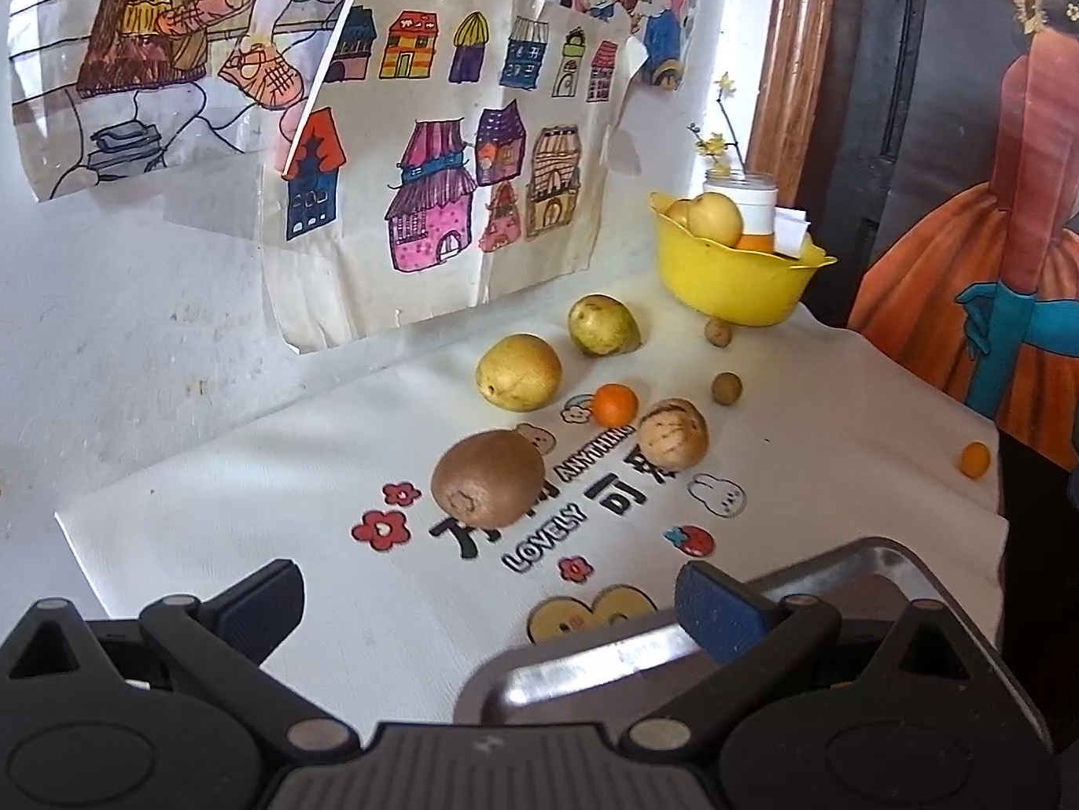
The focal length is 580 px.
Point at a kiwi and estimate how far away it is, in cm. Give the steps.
Location: (490, 476)
Opposite edges: (454, 517), (525, 438)
Size in the image = sqrt((525 - 454)^2 + (517 - 438)^2) = 106 px
Actual size ≈ 5.9 cm
Distance from the camera = focal length * actual size / size in the image = 580 * 5.9 / 106 = 32.3 cm
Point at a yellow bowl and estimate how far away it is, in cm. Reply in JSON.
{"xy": [743, 288], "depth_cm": 54.4}
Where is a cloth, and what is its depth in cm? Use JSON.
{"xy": [839, 448], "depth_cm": 43.0}
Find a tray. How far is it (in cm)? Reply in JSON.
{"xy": [608, 675], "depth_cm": 24.5}
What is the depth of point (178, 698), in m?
0.063
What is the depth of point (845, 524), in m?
0.352
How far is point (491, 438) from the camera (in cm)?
31.5
